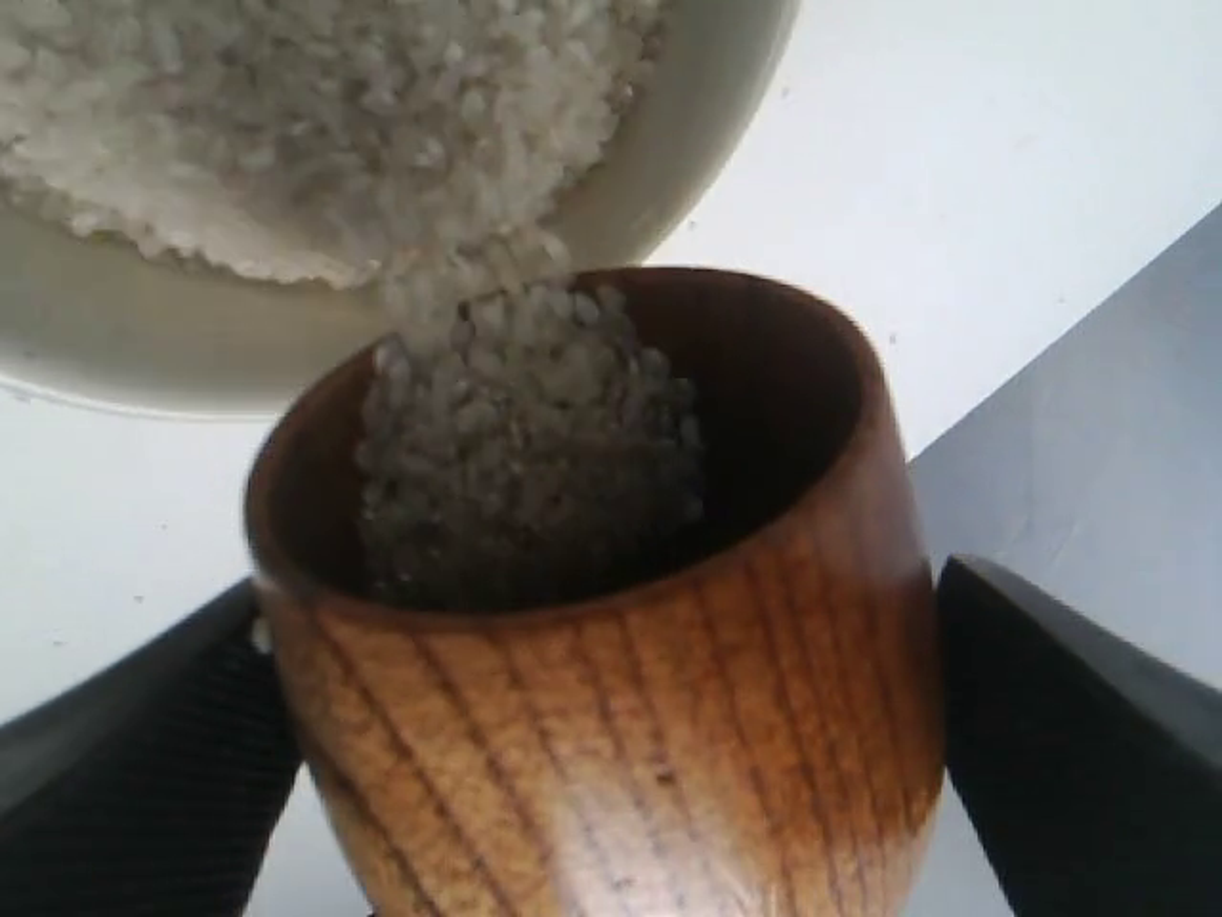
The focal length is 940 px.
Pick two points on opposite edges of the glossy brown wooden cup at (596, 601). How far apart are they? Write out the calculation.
Real size ≈ 6.6 cm
Opposite edges: (265, 619), (931, 583)
Apparent size = √((931 - 265)² + (619 - 583)²) = 667 px
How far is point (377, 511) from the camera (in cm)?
11.4
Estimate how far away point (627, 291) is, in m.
0.121
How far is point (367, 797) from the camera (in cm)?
8.4
